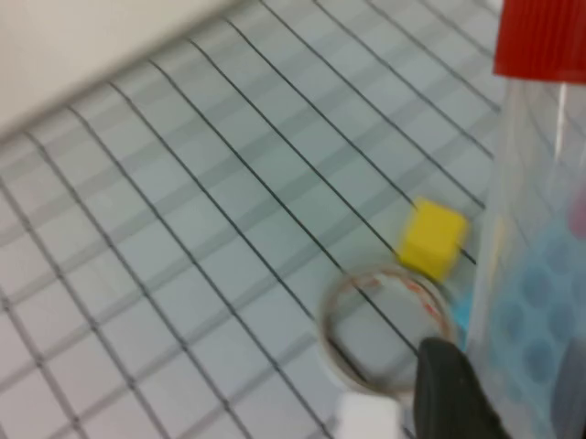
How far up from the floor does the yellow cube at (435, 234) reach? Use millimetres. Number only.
30
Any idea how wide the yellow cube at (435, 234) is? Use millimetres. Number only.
37
